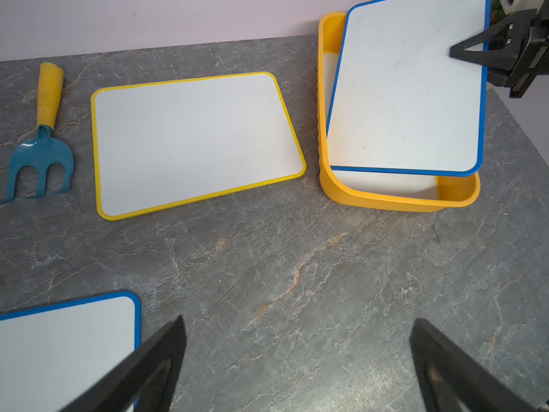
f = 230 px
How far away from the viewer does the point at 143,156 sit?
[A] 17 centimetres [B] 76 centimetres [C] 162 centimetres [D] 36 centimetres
D

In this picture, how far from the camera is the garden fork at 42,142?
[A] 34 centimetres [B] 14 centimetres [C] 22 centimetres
A

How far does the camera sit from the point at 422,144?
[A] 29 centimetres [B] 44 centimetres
A

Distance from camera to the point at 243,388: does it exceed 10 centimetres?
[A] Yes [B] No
A

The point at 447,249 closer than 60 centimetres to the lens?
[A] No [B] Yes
B

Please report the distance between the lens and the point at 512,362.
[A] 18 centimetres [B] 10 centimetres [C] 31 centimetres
C

